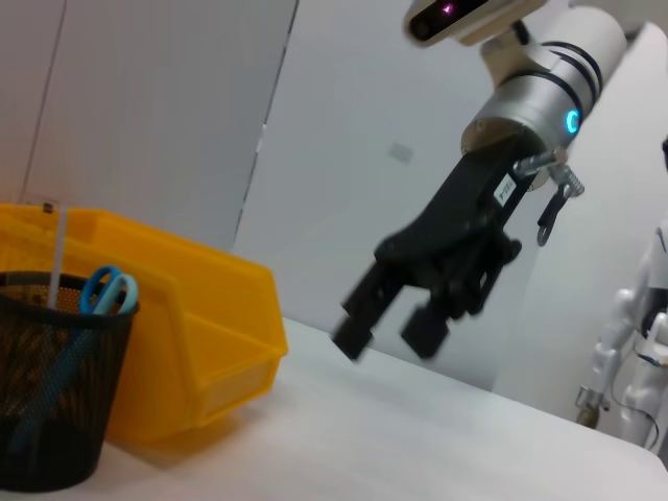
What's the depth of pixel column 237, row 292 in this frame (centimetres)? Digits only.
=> 53.1
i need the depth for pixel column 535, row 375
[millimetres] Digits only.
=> 2477
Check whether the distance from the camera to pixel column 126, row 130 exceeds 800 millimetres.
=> no
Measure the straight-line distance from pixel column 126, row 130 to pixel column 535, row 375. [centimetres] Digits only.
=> 219.5
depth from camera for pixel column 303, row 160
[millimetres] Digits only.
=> 876
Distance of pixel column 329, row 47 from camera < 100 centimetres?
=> yes
